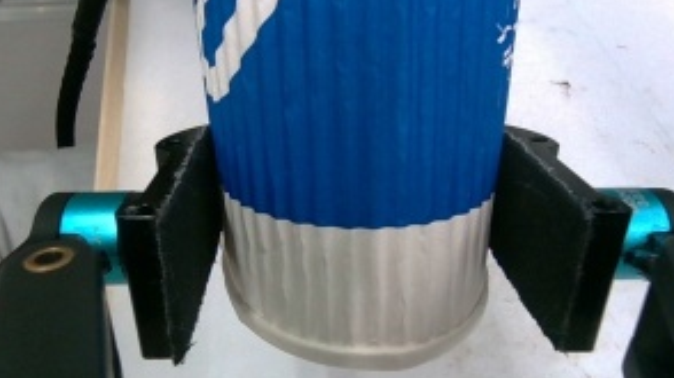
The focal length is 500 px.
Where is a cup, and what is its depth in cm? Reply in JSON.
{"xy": [354, 88], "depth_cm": 7.4}
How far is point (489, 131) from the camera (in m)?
0.09
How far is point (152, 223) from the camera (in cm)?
7.5
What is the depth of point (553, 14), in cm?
33.3
